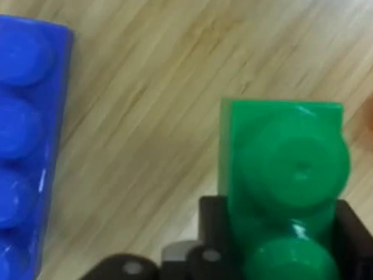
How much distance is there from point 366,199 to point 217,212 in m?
0.146

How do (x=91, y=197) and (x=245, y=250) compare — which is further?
(x=91, y=197)

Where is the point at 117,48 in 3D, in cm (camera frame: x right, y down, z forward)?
(-3.3, -4.3, 25.7)

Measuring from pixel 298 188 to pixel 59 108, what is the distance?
0.468 feet

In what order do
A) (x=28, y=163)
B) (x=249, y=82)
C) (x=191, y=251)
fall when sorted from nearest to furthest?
1. (x=191, y=251)
2. (x=28, y=163)
3. (x=249, y=82)

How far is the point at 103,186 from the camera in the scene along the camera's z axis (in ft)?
0.873

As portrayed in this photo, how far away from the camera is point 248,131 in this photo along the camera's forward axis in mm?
150

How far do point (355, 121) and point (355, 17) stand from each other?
5.0 cm

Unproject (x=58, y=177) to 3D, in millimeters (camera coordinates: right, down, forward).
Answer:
(-63, 19, 264)

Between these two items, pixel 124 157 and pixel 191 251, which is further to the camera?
pixel 124 157

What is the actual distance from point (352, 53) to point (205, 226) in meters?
0.152

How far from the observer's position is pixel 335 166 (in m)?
0.138

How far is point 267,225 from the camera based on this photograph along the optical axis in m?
0.146

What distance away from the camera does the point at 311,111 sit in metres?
0.149

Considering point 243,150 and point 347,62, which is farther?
point 347,62

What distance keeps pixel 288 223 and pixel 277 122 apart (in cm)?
2.8

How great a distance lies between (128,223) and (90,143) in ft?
0.146

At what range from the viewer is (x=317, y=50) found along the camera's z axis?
261 millimetres

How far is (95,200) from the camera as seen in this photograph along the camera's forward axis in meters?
0.267

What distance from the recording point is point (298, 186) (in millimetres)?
138

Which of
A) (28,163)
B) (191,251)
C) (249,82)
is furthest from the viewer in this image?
(249,82)

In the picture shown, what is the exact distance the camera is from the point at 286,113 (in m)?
0.147

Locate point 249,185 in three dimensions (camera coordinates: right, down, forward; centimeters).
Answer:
(1.7, 1.2, 14.5)
